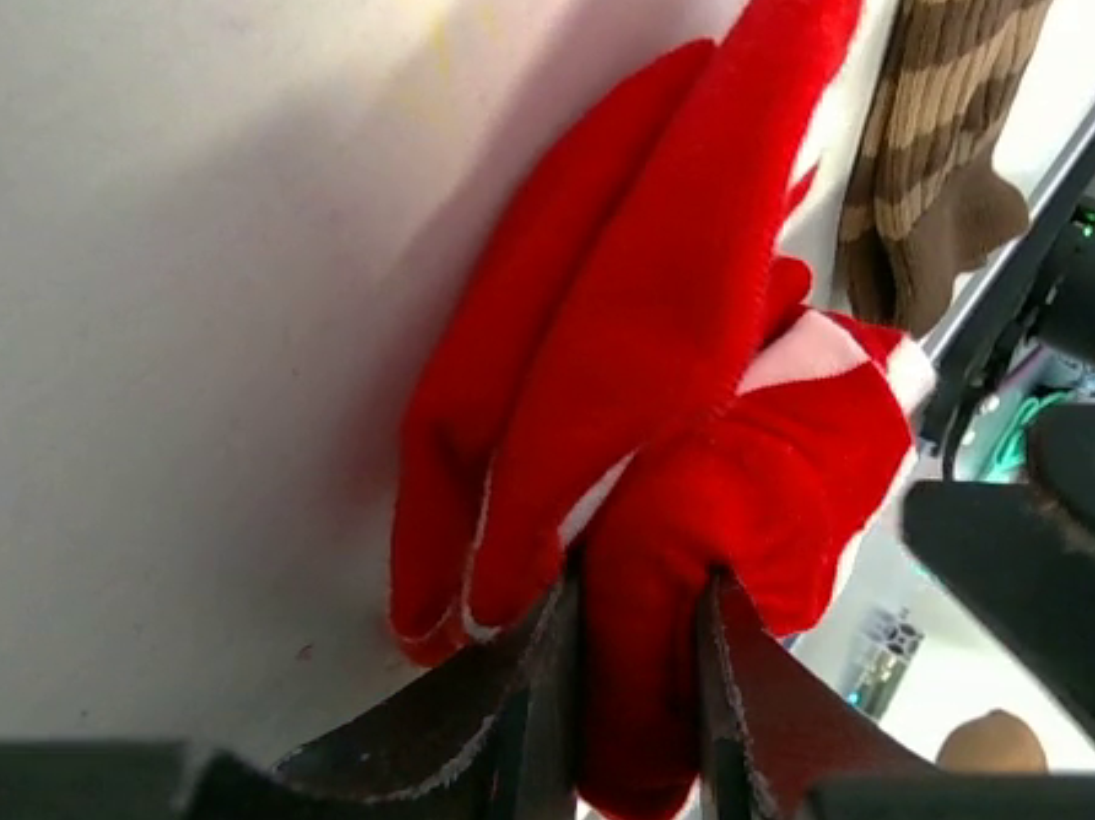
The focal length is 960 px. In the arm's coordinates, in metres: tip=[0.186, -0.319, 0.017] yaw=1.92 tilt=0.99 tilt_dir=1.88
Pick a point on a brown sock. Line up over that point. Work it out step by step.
Brown sock: pixel (926, 209)
Where the gripper would land: (576, 537)
Gap right in the picture ~ 0.098 m
Gap up in the picture ~ 0.007 m
Picture right, in the arm's axes = (cos(yaw), sin(yaw)) = (cos(1.92), sin(1.92)) = (-0.342, 0.940)
Picture up, in the arm's axes = (-sin(yaw), cos(yaw)) = (-0.940, -0.342)
Move = gap right * picture right + gap up * picture up = 0.098 * (-0.342, 0.940) + 0.007 * (-0.940, -0.342) = (-0.040, 0.090) m
New position = tip + move = (0.186, -0.319) + (-0.040, 0.090) = (0.146, -0.229) m
Length of the move = sqrt((-0.040)**2 + 0.090**2) = 0.098 m
Already lined up (within 0.02 m)? 0.098 >= 0.02, so no
